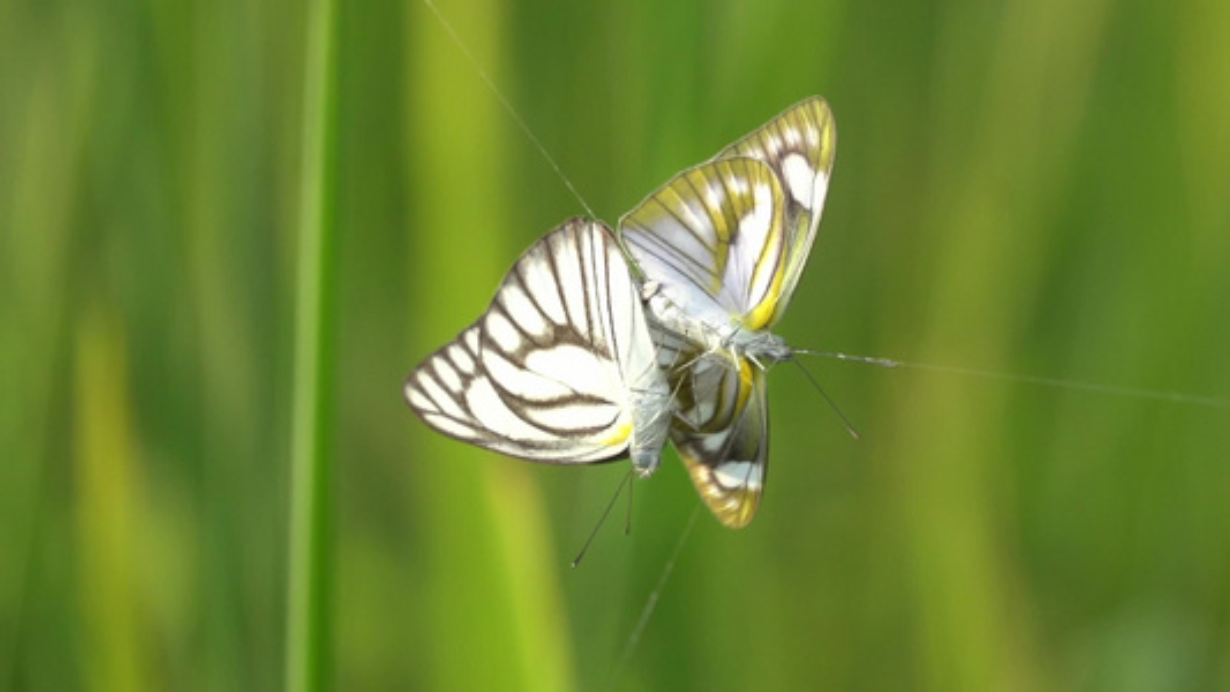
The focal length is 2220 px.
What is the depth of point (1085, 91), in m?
0.338
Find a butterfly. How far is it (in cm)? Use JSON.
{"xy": [732, 291], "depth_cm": 24.5}
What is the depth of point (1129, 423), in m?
0.341
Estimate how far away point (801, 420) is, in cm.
35.9
